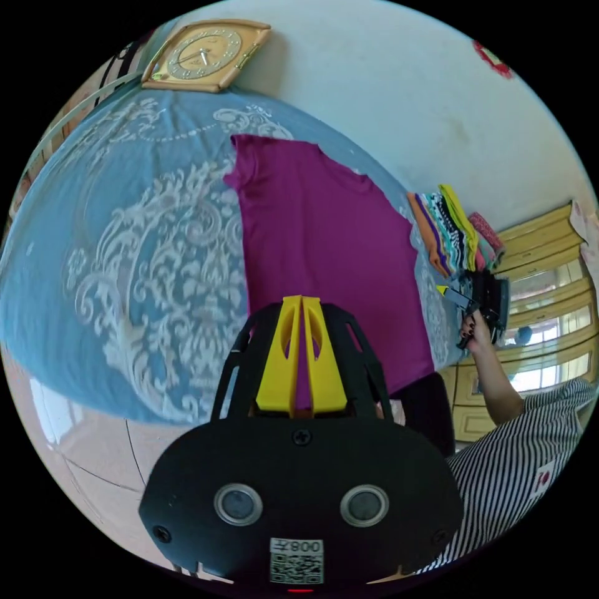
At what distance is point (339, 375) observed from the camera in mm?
72

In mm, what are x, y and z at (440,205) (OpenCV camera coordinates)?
(838, -594, 747)

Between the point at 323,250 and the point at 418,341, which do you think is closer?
the point at 323,250

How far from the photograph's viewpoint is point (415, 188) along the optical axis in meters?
0.943

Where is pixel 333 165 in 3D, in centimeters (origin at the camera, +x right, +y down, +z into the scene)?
(11.5, -49.8, 50.6)

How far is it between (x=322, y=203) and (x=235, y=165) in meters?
0.252

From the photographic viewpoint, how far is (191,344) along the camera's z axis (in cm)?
23.0

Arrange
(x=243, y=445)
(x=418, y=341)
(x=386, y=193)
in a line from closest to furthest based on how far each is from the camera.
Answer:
1. (x=243, y=445)
2. (x=418, y=341)
3. (x=386, y=193)

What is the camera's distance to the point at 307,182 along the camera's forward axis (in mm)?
428

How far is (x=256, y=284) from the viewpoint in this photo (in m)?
0.304

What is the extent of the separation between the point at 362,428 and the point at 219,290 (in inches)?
11.06

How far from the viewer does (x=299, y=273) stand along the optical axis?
0.353 meters

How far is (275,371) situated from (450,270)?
1305 mm

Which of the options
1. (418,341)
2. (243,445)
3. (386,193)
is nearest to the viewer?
(243,445)

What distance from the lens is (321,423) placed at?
51 mm

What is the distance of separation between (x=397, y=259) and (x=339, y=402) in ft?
2.225

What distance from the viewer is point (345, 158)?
598 millimetres

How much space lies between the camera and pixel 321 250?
15.83 inches

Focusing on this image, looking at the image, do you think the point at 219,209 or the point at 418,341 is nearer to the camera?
the point at 219,209

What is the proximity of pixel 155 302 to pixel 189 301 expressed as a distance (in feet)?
0.186

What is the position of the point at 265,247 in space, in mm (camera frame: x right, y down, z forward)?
(-70, -111, 325)

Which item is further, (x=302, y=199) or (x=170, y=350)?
(x=302, y=199)

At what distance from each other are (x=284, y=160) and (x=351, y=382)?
55.1cm
